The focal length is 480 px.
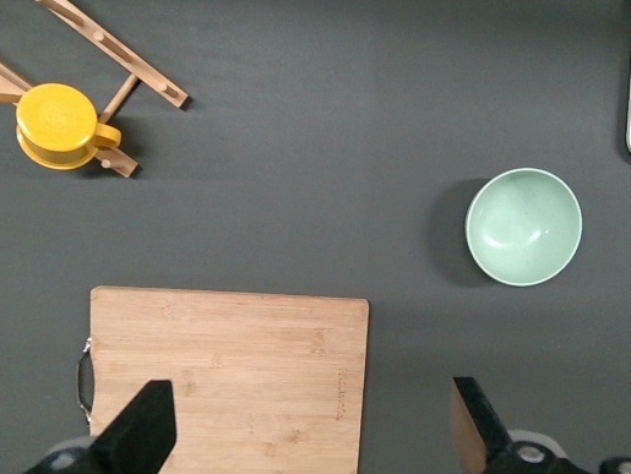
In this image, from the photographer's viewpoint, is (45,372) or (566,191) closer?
(566,191)

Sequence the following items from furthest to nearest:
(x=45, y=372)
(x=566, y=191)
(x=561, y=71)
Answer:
(x=45, y=372) > (x=561, y=71) > (x=566, y=191)

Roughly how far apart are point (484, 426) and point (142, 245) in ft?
1.75

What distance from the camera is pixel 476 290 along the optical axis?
0.59m

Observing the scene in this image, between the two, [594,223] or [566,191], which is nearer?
[566,191]

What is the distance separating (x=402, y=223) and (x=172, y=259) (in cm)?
28.4

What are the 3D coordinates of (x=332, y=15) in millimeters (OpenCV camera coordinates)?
(21, -262, 555)

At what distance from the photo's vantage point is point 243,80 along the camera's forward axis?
0.56 m

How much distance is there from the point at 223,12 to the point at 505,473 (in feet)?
1.88

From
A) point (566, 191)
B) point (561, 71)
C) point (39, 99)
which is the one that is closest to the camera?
point (39, 99)

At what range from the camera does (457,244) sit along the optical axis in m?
0.58

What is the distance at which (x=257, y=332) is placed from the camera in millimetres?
583

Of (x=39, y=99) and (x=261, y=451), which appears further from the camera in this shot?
(x=261, y=451)

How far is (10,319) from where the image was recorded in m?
0.60

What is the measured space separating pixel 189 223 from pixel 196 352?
156 mm

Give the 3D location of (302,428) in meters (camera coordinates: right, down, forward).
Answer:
(-0.016, 0.239, 0.597)

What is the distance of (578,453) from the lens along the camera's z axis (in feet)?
2.01

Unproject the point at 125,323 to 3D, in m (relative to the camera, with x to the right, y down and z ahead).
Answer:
(-0.227, 0.104, 0.584)

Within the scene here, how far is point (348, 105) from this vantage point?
566 millimetres

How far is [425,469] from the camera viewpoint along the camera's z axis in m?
0.62

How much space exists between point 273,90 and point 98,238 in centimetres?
27.5

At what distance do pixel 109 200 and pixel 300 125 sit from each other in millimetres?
245

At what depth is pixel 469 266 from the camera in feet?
1.92
